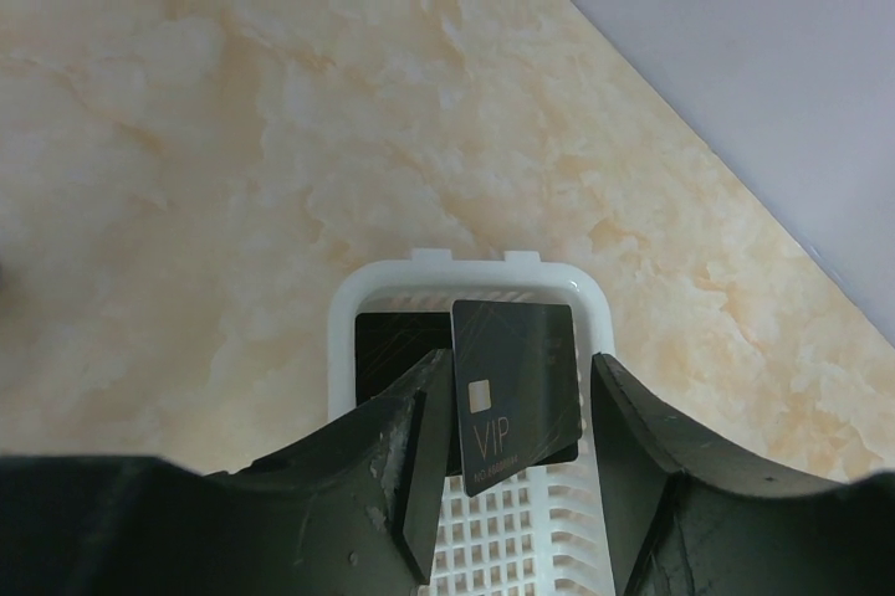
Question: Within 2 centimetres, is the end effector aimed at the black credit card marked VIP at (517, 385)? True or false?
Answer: false

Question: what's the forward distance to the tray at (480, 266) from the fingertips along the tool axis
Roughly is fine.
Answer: Estimated 2 inches.

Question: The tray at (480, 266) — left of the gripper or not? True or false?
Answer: true

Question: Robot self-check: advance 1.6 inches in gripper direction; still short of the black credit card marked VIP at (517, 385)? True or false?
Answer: false

